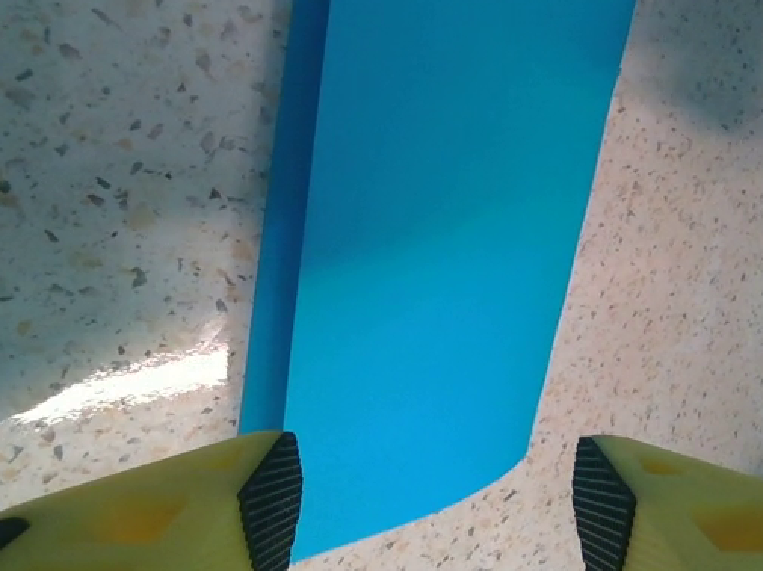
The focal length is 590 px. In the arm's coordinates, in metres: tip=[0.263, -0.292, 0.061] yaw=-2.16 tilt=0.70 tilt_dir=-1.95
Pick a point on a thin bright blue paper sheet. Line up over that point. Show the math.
Thin bright blue paper sheet: pixel (481, 6)
Going straight down, the gripper lands at: (309, 353)
Gap right in the picture ≈ 0.048 m
Gap up in the picture ≈ 0.071 m
Picture right, in the arm's axes = (cos(yaw), sin(yaw)) = (cos(-2.16), sin(-2.16)) = (-0.556, -0.831)
Picture up, in the arm's axes = (-sin(yaw), cos(yaw)) = (0.831, -0.556)
Move = gap right * picture right + gap up * picture up = 0.048 * (-0.556, -0.831) + 0.071 * (0.831, -0.556) = (0.032, -0.079) m
Target = tip + move = (0.263, -0.292) + (0.032, -0.079) = (0.295, -0.371) m
Length of the move = sqrt(0.032^2 + (-0.079)^2) = 0.085 m
Lined up to begin with (within 0.02 m)? 0.085 >= 0.02, so no
